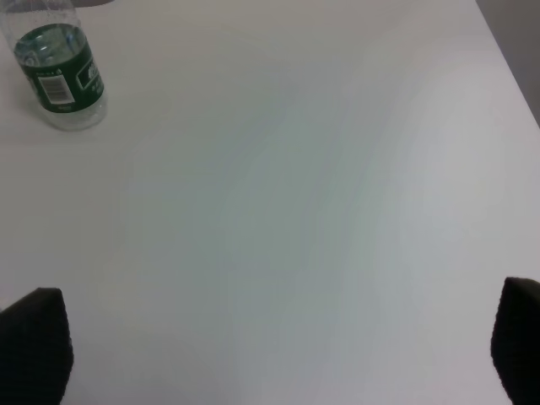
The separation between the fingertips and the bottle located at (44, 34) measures 35.5 centimeters.
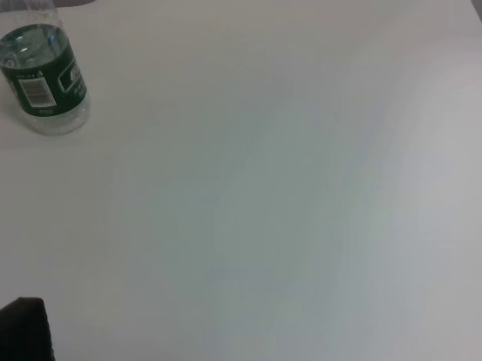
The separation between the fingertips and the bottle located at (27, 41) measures 35.5 centimeters.
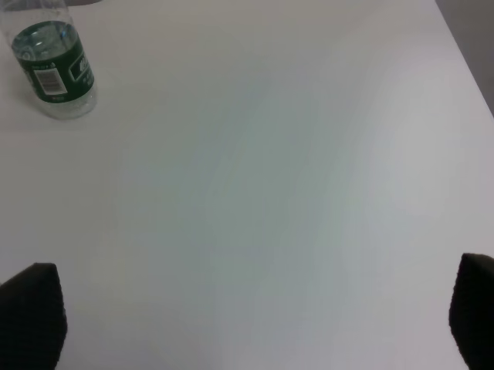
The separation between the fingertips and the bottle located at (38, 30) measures 35.5 centimeters.
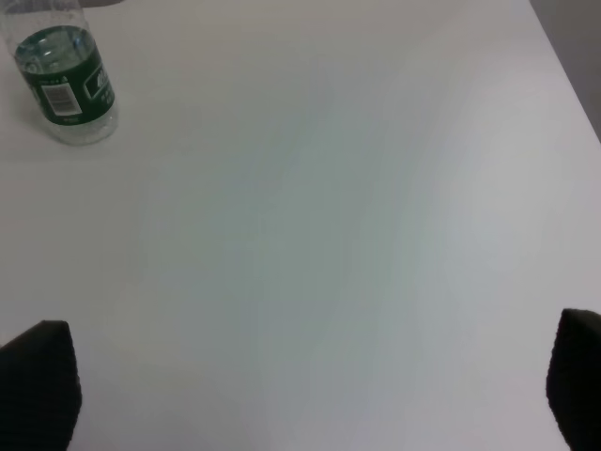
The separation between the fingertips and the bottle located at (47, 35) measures 35.5 centimeters.
